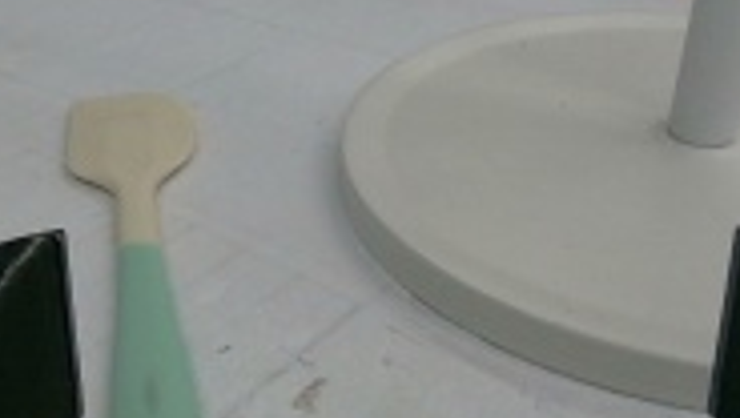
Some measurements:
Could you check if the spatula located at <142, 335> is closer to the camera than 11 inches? yes
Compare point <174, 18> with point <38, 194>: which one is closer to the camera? point <38, 194>
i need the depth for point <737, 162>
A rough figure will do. 10 inches
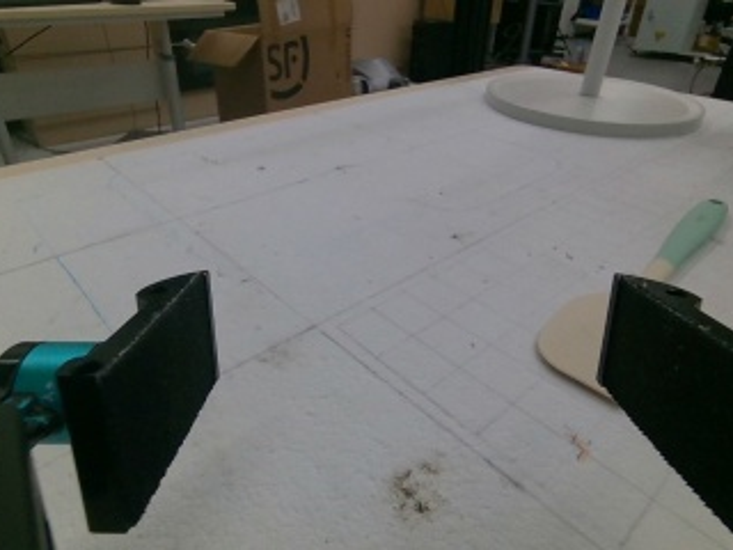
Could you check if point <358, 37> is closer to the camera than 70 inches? no
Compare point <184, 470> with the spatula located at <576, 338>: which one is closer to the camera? point <184, 470>
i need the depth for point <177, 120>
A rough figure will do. 72 inches
